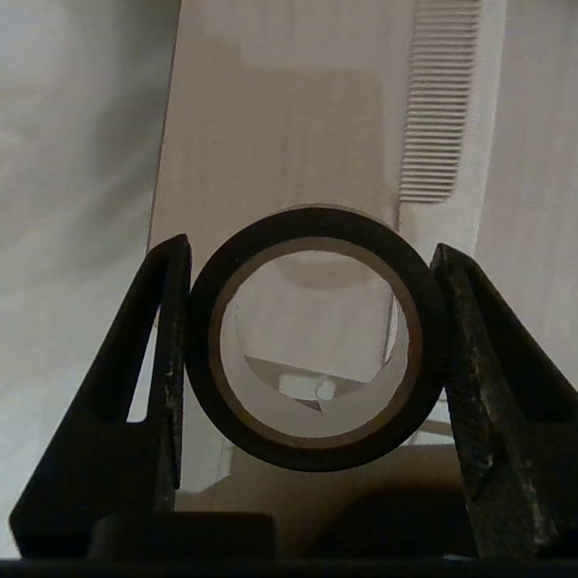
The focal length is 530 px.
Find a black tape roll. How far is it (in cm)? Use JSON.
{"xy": [310, 228], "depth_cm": 11.2}
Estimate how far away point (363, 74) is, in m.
0.173
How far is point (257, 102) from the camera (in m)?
0.180
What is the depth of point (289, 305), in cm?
19.7
